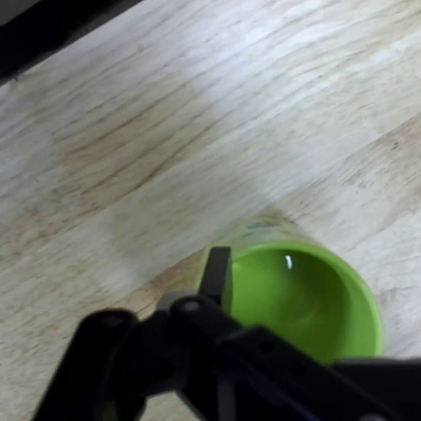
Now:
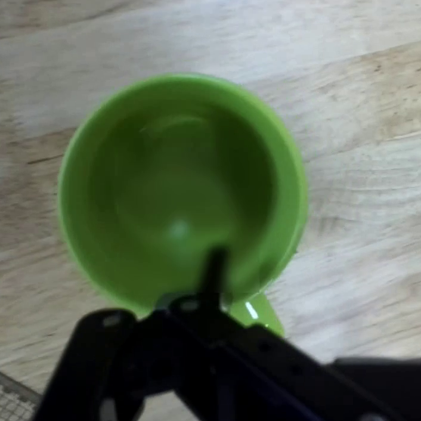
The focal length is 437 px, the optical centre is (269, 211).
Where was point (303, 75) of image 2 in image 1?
[328, 174]
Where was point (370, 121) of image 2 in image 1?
[401, 195]
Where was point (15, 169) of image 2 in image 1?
hidden
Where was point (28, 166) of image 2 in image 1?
hidden
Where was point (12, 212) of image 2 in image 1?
hidden
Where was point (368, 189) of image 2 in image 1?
[416, 255]
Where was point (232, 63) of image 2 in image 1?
[264, 185]
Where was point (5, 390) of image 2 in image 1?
out of view
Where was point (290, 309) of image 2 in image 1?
hidden
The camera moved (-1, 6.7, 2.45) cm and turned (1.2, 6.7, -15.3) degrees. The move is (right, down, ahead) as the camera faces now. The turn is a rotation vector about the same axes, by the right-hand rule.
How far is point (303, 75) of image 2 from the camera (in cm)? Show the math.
In image 1: (328, 174)
Lens distortion: small
Corrected for the turn = (328, 174) rotated by (-1.2, -6.7, 15.3) degrees = (283, 193)
Parallax in y = 193 − 75 = 118 px
Pixels from centre = 193 − 211 = -18 px
Depth = (focal length × move down − pixels from centre × move ahead) / parallax = (437 × 6.7 − (-18) × 2.45) / 118 = (2927.9 − (-44.1)) / 118 = 2972 / 118 = 25.2 cm
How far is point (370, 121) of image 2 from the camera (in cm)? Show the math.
In image 1: (401, 195)
Lens distortion: small
Corrected for the turn = (401, 195) rotated by (-1.2, -6.7, 15.3) degrees = (346, 232)
Parallax in y = 232 − 121 = 111 px
Pixels from centre = 232 − 211 = 21 px
Depth = (focal length × move down − pixels from centre × move ahead) / parallax = (437 × 6.7 − 21 × 2.45) / 111 = (2927.9 − 51.45) / 111 = 2876.45 / 111 = 25.9 cm
